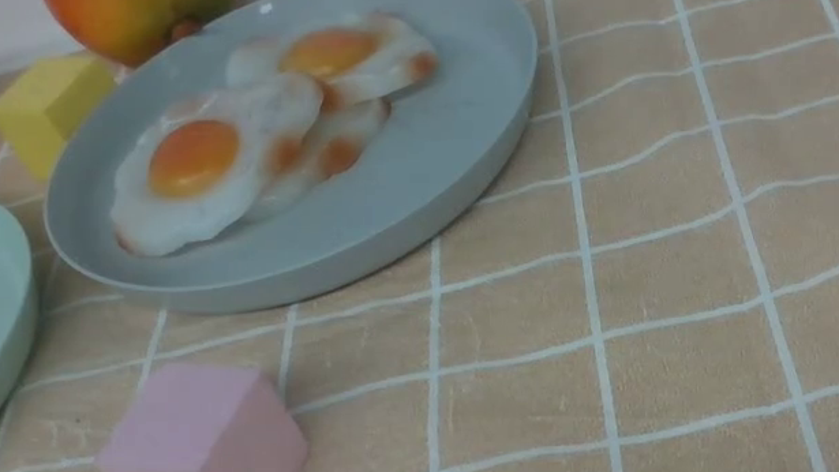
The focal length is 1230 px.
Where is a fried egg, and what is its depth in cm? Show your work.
Position in the image: (209, 154)
Endpoints: (117, 238), (307, 78)
Size in the image = sqrt((307 - 117)^2 + (238 - 78)^2) = 248 px
Real size ≈ 8.8 cm
Distance from the camera = focal length * real size / size in the image = 1230 * 8.8 / 248 = 43.6 cm
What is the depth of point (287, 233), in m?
0.422
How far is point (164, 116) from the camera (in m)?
0.461
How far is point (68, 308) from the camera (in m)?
0.430
